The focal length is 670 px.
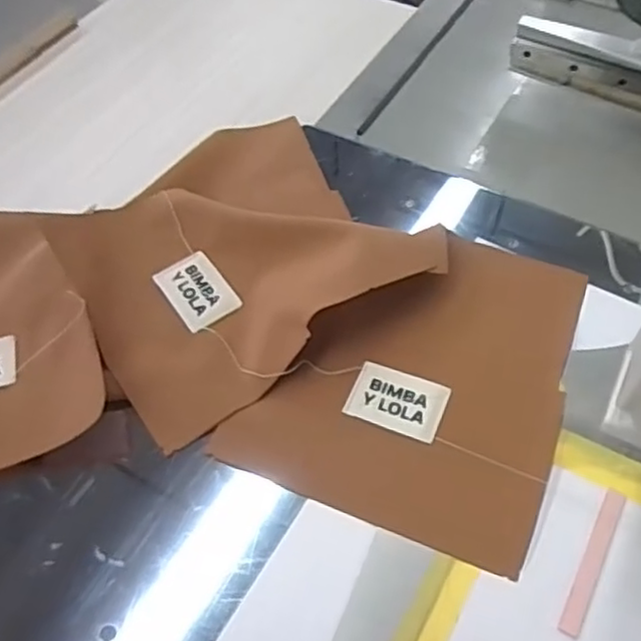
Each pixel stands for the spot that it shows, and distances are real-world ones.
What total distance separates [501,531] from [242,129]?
1.255 feet

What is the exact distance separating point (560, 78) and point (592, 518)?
0.369 m

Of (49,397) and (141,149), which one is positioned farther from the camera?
(141,149)

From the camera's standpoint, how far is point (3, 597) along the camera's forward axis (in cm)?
36.0

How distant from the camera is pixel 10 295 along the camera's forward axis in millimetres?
481

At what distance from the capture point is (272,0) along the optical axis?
0.738 meters

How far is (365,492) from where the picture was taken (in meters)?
0.391

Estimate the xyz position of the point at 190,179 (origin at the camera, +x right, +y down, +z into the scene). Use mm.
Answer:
(-103, -112, 530)

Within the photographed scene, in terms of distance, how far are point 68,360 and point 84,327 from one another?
23mm

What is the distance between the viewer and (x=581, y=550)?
368mm

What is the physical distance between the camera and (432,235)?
0.461 meters

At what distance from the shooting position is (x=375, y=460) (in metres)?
0.401

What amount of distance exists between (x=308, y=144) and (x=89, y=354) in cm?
25.8

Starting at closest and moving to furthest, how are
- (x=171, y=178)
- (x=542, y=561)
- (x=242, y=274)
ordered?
(x=542, y=561), (x=242, y=274), (x=171, y=178)

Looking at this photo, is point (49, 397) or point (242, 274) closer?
point (49, 397)

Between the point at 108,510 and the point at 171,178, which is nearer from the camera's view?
the point at 108,510

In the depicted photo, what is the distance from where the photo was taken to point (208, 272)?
18.75 inches

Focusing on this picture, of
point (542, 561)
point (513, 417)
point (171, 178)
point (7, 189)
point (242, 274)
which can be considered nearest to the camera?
point (542, 561)

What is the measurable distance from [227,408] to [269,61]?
41.6cm

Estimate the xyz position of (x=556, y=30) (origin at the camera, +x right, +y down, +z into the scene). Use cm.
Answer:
(19.0, -23.4, 53.8)

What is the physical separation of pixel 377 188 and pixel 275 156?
0.298ft

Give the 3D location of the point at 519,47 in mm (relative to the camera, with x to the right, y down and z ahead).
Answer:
(167, -228, 559)

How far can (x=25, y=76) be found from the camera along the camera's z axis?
2.121ft
